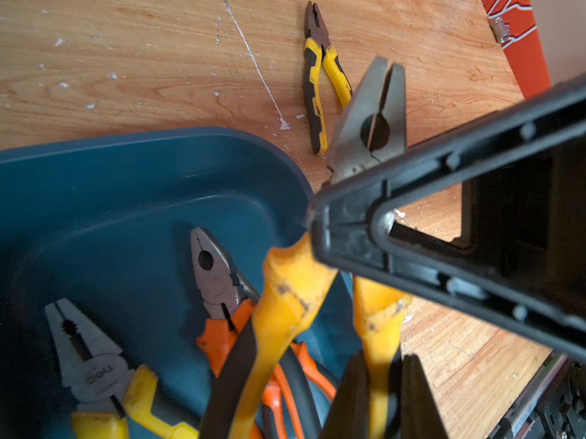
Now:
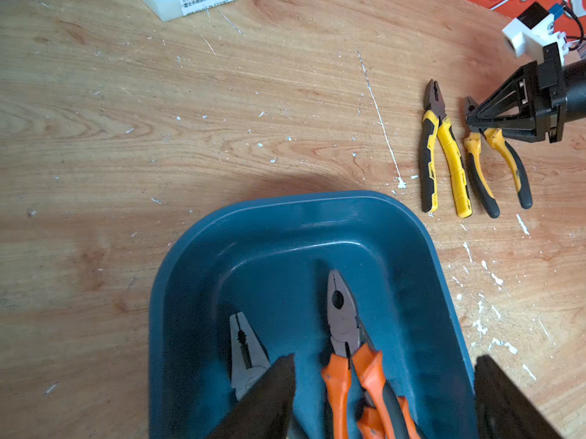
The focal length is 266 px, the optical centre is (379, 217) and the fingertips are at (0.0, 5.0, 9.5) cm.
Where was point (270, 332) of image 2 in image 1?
[121, 313]
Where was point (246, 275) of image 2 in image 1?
[71, 254]
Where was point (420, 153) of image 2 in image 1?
[304, 89]
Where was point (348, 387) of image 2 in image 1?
[230, 349]
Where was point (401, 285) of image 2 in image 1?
[290, 233]
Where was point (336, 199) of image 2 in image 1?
[170, 140]
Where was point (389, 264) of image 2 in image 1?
[274, 214]
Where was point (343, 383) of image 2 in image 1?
[224, 346]
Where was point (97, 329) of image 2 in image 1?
out of view
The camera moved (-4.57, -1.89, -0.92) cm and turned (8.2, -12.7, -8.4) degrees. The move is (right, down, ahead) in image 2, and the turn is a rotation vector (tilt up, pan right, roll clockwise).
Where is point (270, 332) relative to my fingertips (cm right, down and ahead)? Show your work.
In image 1: (121, 313)
Lens distortion: small
Without the rotation = (121, 313) rotated by (-8.2, 12.7, 8.4) degrees = (196, 307)
Shift in x = 196 - 270 = -74 px
Pixels from centre = 196 - 379 = -183 px
Depth = (focal length * move right - pixels from centre * move ahead) / shift = (266 * (-4.57) - (-183) * (-0.92)) / (-74) = (-1215.62 - 168.36) / (-74) = -1383.98 / (-74) = 18.7 cm
Right of the camera: about -7.7 cm
Down from the camera: about 7.6 cm
From the fingertips = (right, down, depth) - fingertips = (-7.7, 7.6, 18.7) - (0.0, 5.0, 9.5) = (-7.7, 2.6, 9.2) cm
Would closing now pinch that exact spot? no
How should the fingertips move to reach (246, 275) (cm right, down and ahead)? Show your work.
In image 1: (71, 254)
Lens distortion: small
Without the rotation = (71, 254) rotated by (-8.2, 12.7, 8.4) degrees = (175, 249)
Shift in x = 175 - 246 = -71 px
Pixels from centre = 175 - 379 = -204 px
Depth = (focal length * move right - pixels from centre * move ahead) / shift = (266 * (-4.57) - (-204) * (-0.92)) / (-71) = (-1215.62 - 187.68) / (-71) = -1403.3 / (-71) = 19.8 cm
Right of the camera: about -9.9 cm
Down from the camera: about 4.0 cm
From the fingertips = (right, down, depth) - fingertips = (-9.9, 4.0, 19.8) - (0.0, 5.0, 9.5) = (-9.9, -1.0, 10.3) cm
Would closing now pinch that exact spot? no
